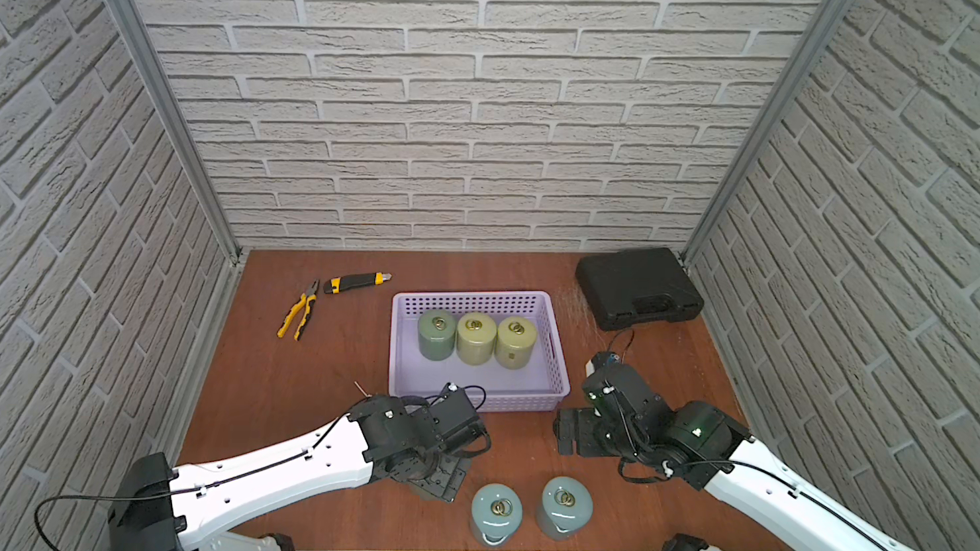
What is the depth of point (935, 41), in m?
0.650
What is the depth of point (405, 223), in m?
1.205
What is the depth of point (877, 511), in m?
0.738
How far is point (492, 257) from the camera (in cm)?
122.2
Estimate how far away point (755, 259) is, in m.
1.018
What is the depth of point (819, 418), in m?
0.845
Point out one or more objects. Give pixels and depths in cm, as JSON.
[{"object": "blue-grey tea canister", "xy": [498, 510], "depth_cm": 74.6}, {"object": "yellow black pliers", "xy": [309, 297], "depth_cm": 111.7}, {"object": "black plastic tool case", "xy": [621, 290], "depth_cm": 107.3}, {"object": "yellow black utility knife", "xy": [336, 285], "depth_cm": 113.8}]
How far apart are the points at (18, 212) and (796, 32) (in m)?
1.255
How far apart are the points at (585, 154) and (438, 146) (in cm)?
32.4
